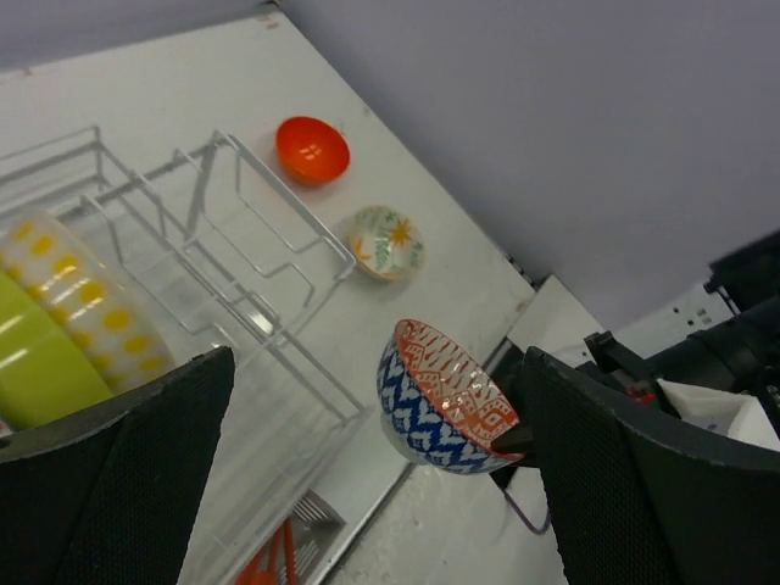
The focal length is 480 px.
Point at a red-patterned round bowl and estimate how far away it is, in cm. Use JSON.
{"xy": [453, 390], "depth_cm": 35.7}
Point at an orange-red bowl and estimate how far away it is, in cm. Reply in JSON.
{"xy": [312, 149], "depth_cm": 72.2}
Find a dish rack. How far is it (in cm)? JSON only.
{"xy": [228, 262], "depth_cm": 61.7}
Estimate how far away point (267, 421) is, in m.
0.556
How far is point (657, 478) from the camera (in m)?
0.070
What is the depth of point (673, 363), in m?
0.243
